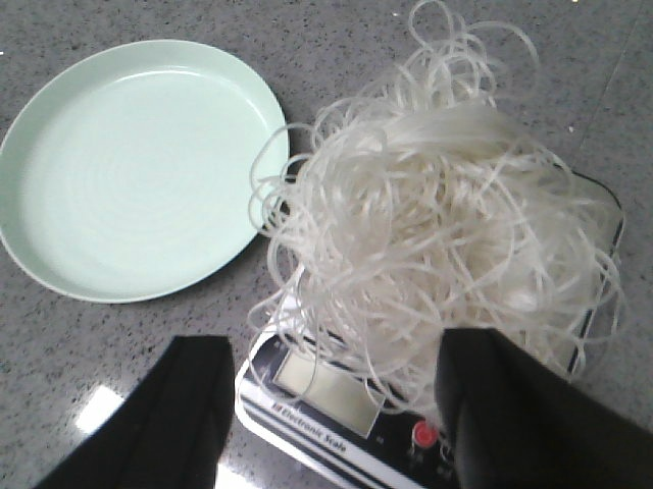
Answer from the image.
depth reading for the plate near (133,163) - 33.0 centimetres.
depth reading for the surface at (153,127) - 34.0 centimetres.
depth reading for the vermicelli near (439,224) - 20.6 centimetres.
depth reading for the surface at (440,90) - 23.5 centimetres.
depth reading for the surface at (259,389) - 25.6 centimetres.
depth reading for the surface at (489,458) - 7.6 centimetres.
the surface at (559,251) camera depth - 22.2 centimetres.
